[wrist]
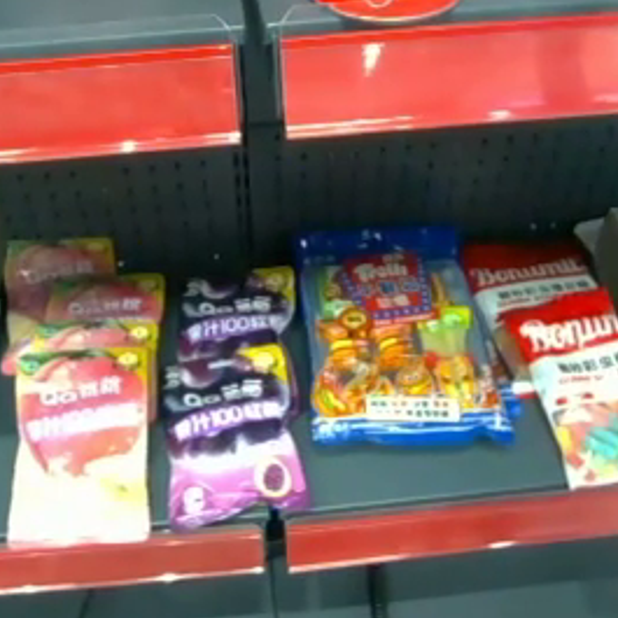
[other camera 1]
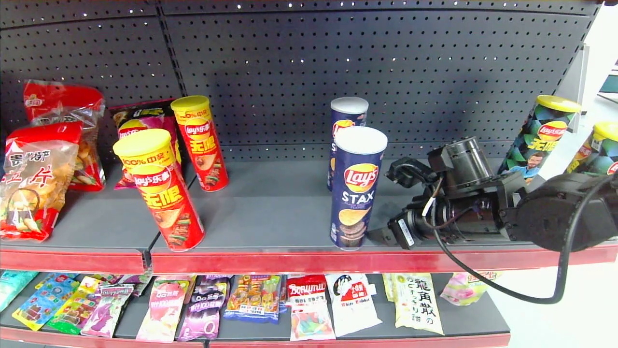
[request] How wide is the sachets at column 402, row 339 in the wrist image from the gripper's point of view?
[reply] The real width of the sachets at column 402, row 339 in the wrist image is roughly 15.4 centimetres.
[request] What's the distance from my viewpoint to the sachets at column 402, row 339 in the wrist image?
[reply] The depth of the sachets at column 402, row 339 in the wrist image is 66.5 centimetres.
